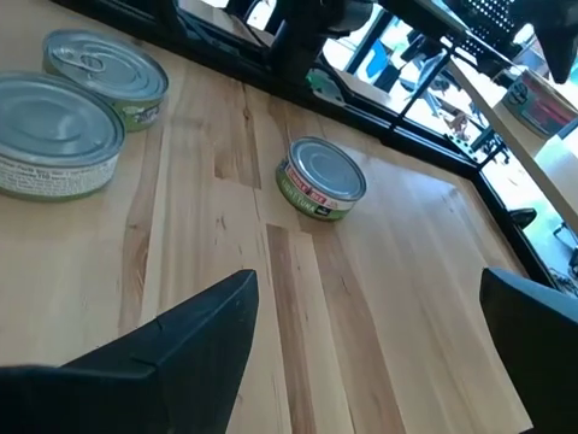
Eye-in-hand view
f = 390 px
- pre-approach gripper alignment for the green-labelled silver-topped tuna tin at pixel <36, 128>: 7.5 inches to the left, 0.9 inches up
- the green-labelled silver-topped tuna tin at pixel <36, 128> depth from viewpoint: 9.1 inches
